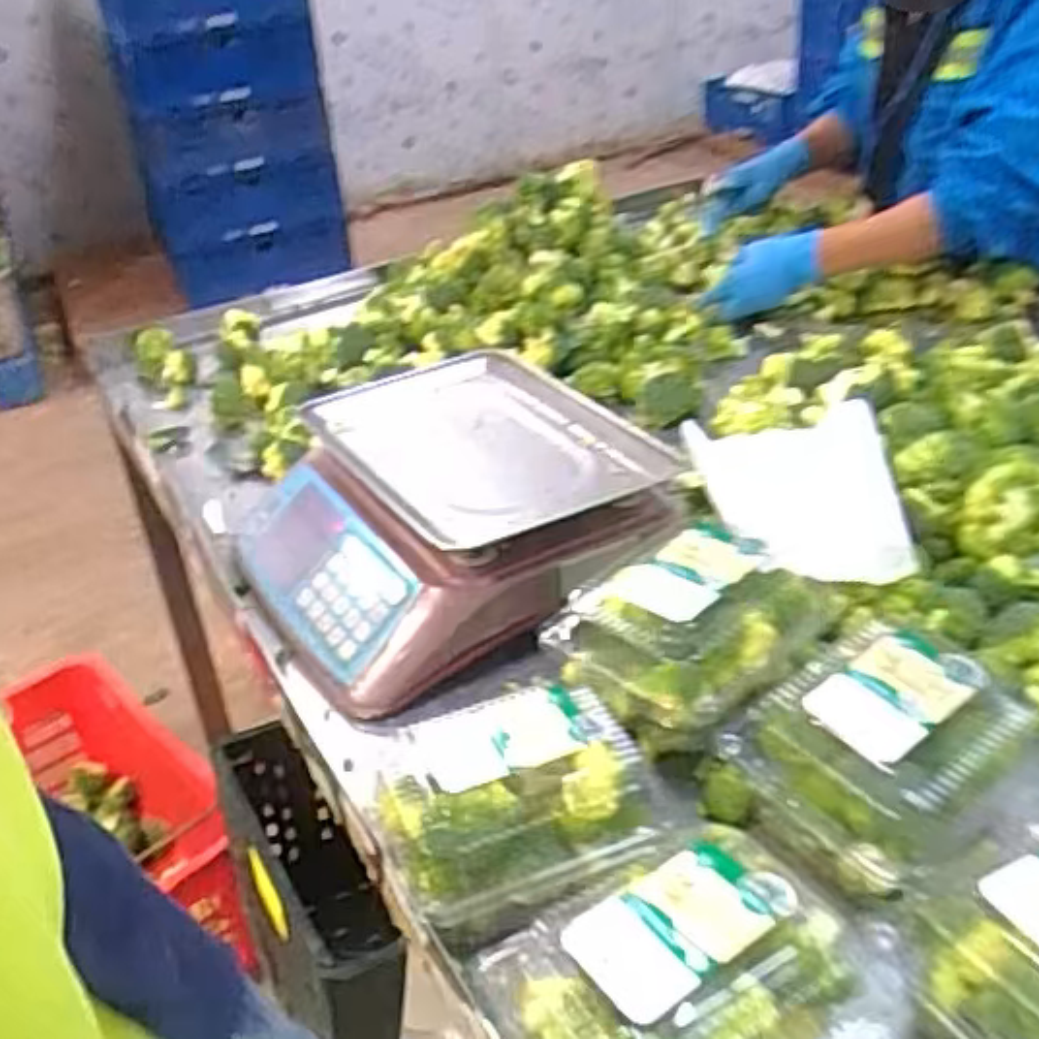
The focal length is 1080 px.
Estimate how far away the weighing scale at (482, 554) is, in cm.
101.1
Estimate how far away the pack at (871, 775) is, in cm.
67.8
